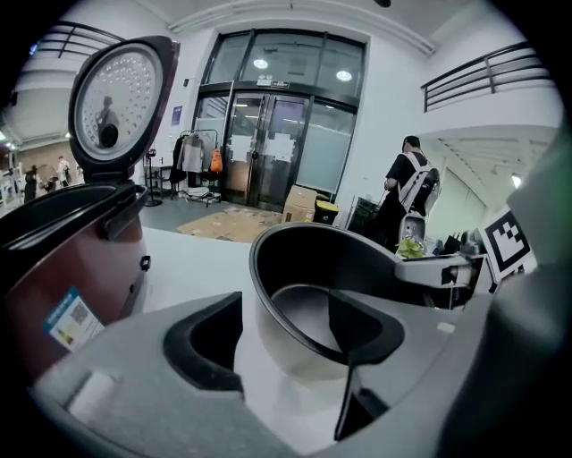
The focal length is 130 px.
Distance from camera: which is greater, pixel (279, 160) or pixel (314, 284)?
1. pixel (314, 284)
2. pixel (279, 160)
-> 2. pixel (279, 160)
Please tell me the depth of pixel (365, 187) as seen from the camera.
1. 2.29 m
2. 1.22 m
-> 1. 2.29 m
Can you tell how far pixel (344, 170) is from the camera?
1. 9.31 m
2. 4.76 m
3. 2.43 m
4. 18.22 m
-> 3. 2.43 m
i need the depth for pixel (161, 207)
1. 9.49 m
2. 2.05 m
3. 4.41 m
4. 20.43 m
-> 2. 2.05 m
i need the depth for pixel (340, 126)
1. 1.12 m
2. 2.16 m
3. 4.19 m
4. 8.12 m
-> 2. 2.16 m
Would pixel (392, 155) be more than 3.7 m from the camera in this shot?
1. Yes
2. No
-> 2. No
